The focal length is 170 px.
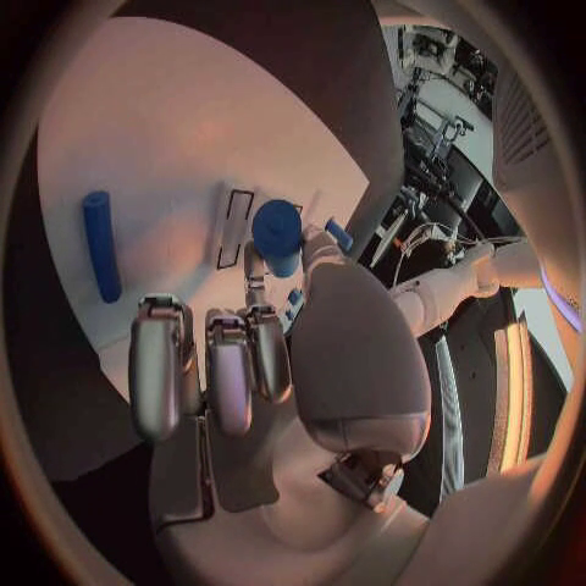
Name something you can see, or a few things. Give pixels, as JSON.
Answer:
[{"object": "long blue rod", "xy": [100, 244]}]

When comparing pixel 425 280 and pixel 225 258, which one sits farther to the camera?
pixel 425 280

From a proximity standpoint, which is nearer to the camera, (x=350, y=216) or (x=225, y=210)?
(x=225, y=210)

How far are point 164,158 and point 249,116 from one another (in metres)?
0.06

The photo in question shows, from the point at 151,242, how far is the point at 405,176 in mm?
734

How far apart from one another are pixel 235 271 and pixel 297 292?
0.478 feet

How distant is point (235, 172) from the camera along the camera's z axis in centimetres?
9.8

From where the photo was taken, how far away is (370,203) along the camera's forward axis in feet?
1.13

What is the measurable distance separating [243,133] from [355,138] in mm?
153

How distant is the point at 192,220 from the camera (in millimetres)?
96

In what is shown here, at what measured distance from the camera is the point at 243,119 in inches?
3.03

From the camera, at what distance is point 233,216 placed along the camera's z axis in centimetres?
10.7

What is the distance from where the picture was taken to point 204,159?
0.254ft

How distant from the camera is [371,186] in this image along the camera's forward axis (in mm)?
288

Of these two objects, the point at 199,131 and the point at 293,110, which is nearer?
the point at 199,131

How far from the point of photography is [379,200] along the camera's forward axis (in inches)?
15.13

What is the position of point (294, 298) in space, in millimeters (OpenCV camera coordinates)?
(11, 9, 286)

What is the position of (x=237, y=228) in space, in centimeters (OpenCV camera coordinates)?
(-3.8, -3.8, 11.6)
